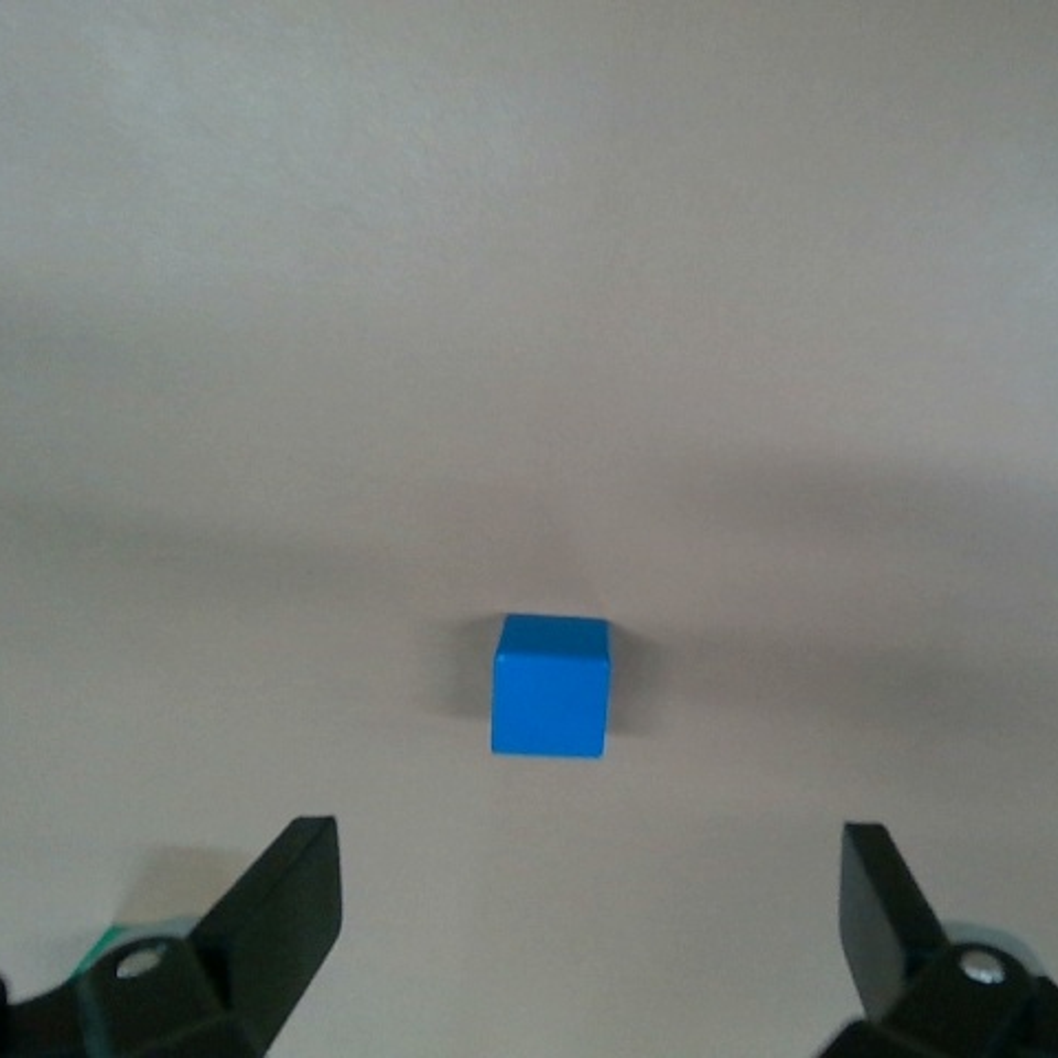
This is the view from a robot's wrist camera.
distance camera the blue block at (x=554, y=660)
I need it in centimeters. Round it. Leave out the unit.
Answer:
37
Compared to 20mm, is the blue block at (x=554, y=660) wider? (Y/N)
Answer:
Y
